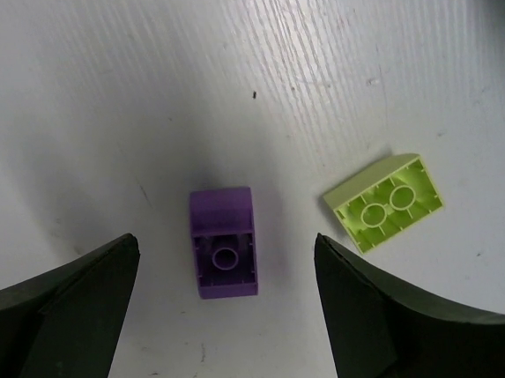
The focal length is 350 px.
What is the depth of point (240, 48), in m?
0.16
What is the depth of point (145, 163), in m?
0.18
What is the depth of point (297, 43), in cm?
16.0
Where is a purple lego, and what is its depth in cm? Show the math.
Pixel: (223, 233)
Opposite edges: (219, 189), (227, 296)
Apparent size = √((227 - 219)² + (296 - 189)²) = 107 px
True size ≈ 5.6 cm
Depth = focal length × true size / apparent size = 350 × 5.6 / 107 = 18.3 cm
